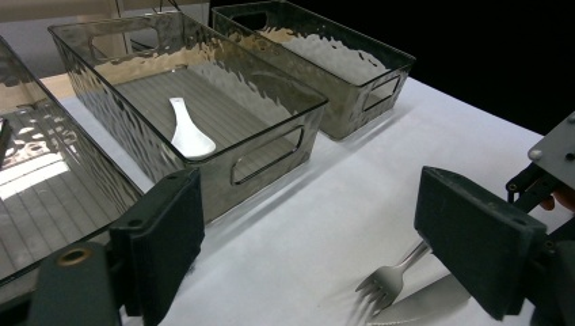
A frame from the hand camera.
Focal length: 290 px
Is the gap between the camera and the point at (153, 31) smaller than 200 millimeters? Answer: No.
Is it more than 500 millimeters from the camera to the point at (267, 74)? Answer: No.
Checking: how far is the point at (402, 188) from my camera right now? Reply in plain English. Answer: Close to 318 millimeters.
i need the depth for the point at (145, 291)
Reply in plain English. Answer: I'd estimate 66 millimeters.
Say how far the point at (288, 76) is from the point at (402, 188). Reply in plain English. Answer: Roughly 171 millimeters.
Can you tell how far the point at (26, 220) is from the camera? Reply in plain English. Answer: I'd say 221 millimeters.
